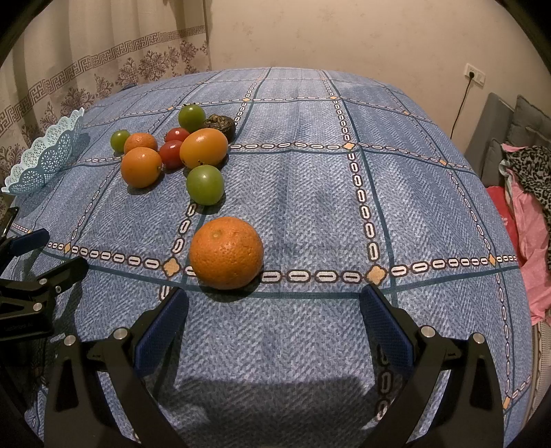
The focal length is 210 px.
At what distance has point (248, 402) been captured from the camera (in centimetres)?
7.6

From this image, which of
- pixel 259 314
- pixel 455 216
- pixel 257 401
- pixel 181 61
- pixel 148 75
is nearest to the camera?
pixel 257 401

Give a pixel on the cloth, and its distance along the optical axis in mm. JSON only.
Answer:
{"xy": [310, 193], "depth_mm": 153}

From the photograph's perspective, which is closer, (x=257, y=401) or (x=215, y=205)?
(x=257, y=401)

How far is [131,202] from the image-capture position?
158mm

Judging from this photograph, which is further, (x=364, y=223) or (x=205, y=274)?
(x=364, y=223)

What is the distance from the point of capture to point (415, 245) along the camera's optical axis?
120 mm

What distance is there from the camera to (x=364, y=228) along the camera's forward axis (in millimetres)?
133

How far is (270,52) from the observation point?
0.81 metres

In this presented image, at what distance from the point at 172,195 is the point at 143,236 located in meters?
0.04

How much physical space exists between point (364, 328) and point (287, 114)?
0.790ft

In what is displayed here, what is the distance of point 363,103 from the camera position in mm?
255

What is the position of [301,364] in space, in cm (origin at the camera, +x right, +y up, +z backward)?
(1.4, -6.7, -8.9)

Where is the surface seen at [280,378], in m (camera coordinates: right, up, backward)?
(0.003, -0.073, -0.084)

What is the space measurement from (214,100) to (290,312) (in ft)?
1.01

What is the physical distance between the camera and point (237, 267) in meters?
0.10

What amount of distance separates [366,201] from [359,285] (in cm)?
6.7

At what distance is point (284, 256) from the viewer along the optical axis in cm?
12.5
